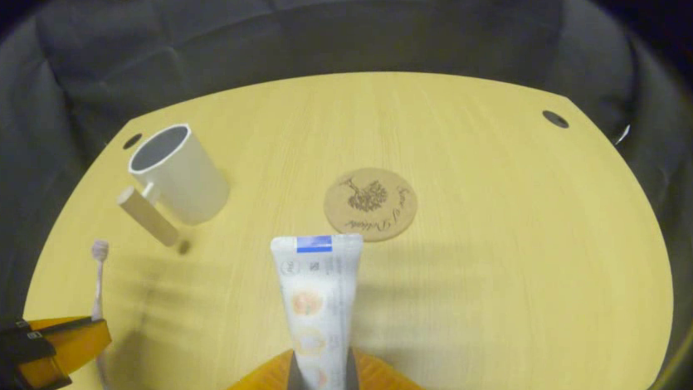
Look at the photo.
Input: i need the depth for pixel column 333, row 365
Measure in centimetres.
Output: 10.0
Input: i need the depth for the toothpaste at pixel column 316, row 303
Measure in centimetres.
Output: 10.2
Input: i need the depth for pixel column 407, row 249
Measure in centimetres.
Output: 21.8
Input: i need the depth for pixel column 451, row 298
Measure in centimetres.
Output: 18.4
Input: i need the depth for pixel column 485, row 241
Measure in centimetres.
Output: 21.6
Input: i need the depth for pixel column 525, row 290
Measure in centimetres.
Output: 17.9
